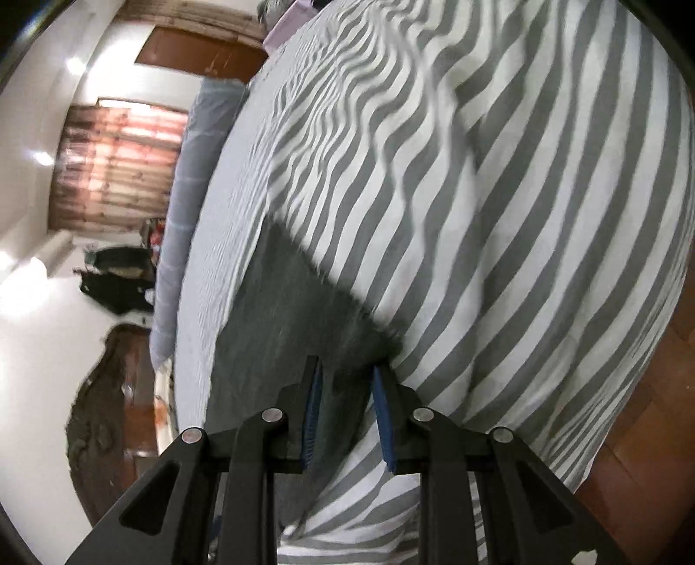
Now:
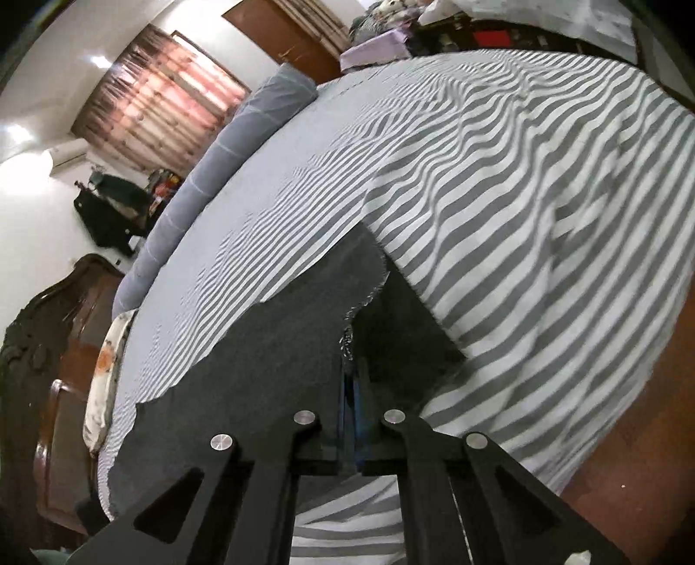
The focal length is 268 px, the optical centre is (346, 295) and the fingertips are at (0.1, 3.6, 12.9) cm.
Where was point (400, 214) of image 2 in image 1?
[300, 188]
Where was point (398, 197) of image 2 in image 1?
[295, 168]
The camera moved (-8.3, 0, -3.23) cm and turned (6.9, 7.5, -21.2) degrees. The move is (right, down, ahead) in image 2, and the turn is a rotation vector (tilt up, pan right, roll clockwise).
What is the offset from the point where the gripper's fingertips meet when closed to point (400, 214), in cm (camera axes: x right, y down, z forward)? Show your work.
Match in image 1: (300, 188)
Lens distortion: small
With the camera's turn undone = (300, 188) rotated by (-6.9, -7.5, 21.2) degrees = (302, 206)
Shift in x = 302 − 400 = -98 px
Pixels from centre = 302 − 346 = -44 px
Depth = (focal length × move right − pixels from centre × move ahead) / shift = (268 × (-8.3) − (-44) × (-3.23)) / (-98) = (-2224.4 − 142.12) / (-98) = -2366.52 / (-98) = 24.1 cm
Right of the camera ≈ 5.1 cm
Down from the camera ≈ -7.6 cm
Offset = (right, down, depth) − fingertips = (5.1, -7.6, 24.1) − (0.1, 3.6, 12.9) = (5.0, -11.2, 11.2) cm
Between the fingers? no
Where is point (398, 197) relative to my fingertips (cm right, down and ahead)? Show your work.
Match in image 1: (295, 168)
Lens distortion: small
With the camera's turn undone = (295, 168) rotated by (-6.9, -7.5, 21.2) degrees = (305, 187)
Shift in x = 305 − 398 = -93 px
Pixels from centre = 305 − 346 = -41 px
Depth = (focal length × move right − pixels from centre × move ahead) / shift = (268 × (-8.3) − (-41) × (-3.23)) / (-93) = (-2224.4 − 132.43) / (-93) = -2356.83 / (-93) = 25.3 cm
Right of the camera ≈ 5.1 cm
Down from the camera ≈ -9.8 cm
Offset = (right, down, depth) − fingertips = (5.1, -9.8, 25.3) − (0.1, 3.6, 12.9) = (5.0, -13.4, 12.4) cm
Between the fingers? no
